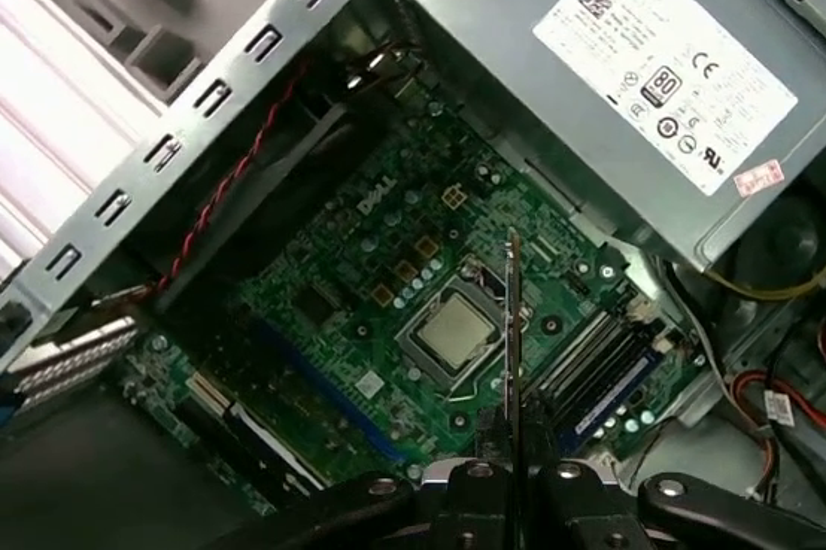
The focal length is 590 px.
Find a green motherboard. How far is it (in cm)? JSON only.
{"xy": [360, 348], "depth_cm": 33.2}
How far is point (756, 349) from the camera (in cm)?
33.7
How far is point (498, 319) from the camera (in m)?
0.327
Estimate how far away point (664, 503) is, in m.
0.103
